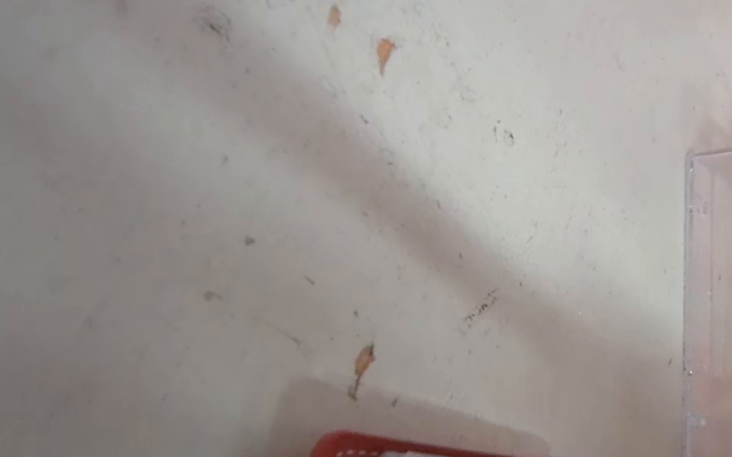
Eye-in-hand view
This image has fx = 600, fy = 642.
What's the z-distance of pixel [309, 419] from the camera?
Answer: 118 millimeters
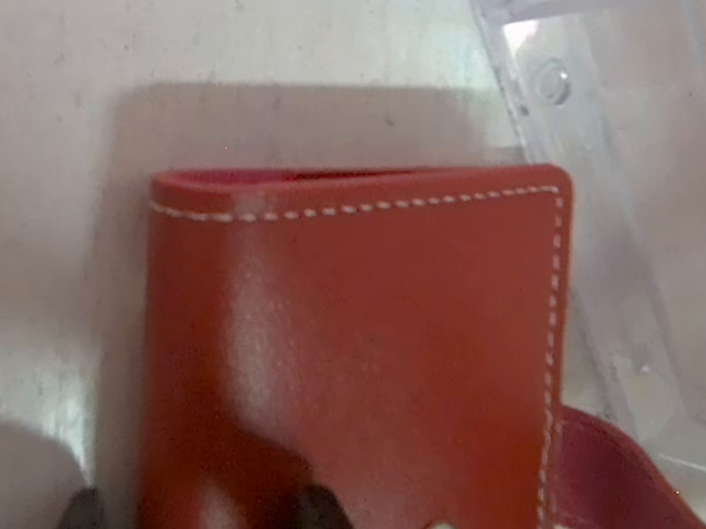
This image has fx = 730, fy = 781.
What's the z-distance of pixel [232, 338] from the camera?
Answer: 90 millimeters
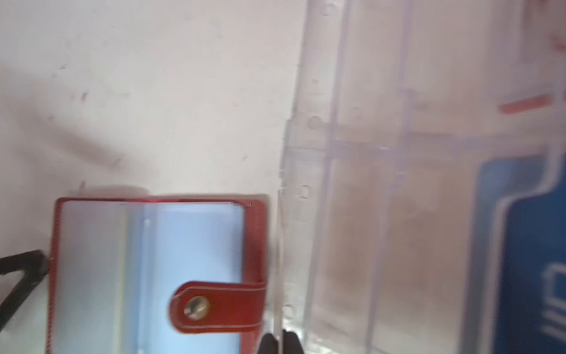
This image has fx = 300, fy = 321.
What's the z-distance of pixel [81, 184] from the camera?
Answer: 212 millimeters
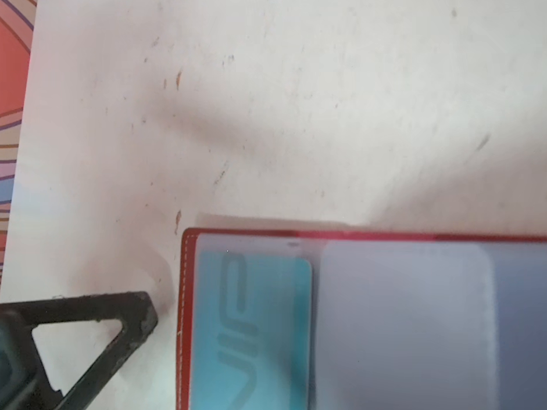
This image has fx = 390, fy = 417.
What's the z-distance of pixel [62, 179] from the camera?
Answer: 294 millimeters
